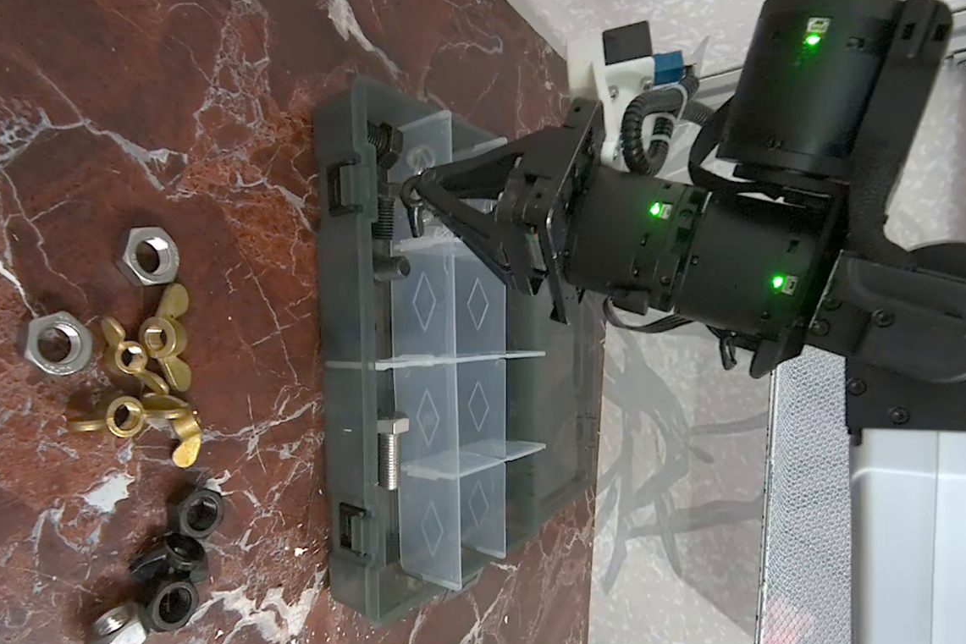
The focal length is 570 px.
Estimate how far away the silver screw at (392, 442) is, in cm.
38.8
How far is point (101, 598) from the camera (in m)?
0.267
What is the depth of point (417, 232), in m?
0.370
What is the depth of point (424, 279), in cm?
37.6
